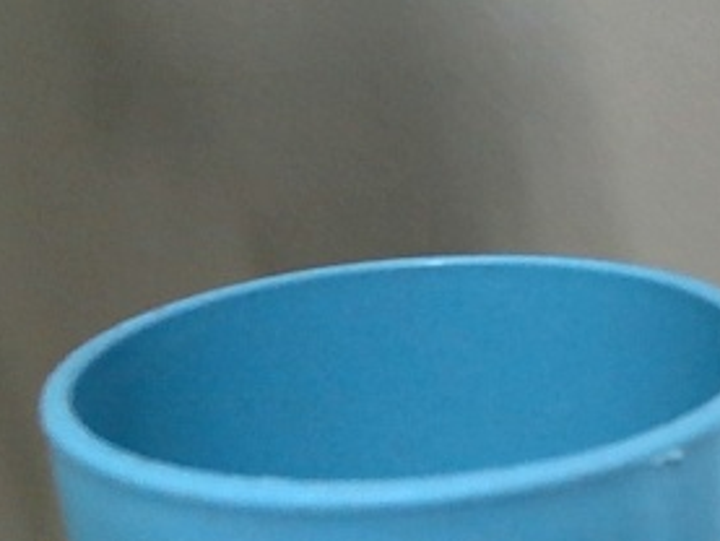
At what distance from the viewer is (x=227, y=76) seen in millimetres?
304

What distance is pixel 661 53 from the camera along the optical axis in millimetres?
280

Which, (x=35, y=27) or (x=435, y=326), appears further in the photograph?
(x=35, y=27)

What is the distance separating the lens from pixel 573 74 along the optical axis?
0.284 meters

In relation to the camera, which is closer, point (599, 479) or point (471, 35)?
point (599, 479)

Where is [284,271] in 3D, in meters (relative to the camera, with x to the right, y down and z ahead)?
(-0.020, 0.000, 0.295)

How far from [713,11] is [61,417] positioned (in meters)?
0.235

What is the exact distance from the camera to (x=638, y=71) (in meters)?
0.281

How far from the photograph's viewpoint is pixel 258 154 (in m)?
0.300

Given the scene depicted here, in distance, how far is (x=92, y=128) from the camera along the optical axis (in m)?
0.310

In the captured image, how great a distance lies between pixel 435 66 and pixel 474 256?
57 mm

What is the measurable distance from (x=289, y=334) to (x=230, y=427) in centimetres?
1.5

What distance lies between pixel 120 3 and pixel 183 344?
0.204m

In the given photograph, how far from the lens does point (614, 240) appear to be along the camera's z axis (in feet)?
0.914

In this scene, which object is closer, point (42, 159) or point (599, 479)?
point (599, 479)

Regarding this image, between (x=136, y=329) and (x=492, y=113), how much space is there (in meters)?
0.179

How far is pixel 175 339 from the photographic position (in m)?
0.135

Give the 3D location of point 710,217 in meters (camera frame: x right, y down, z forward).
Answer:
(0.099, -0.015, 0.273)

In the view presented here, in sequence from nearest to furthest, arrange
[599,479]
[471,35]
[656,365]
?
[599,479], [656,365], [471,35]

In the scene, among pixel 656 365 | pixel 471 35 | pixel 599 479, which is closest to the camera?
pixel 599 479

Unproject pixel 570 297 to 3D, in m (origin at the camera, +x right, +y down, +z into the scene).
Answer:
(0.030, 0.004, 0.140)

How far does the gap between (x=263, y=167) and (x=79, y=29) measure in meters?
0.071

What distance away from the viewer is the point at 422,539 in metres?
0.080
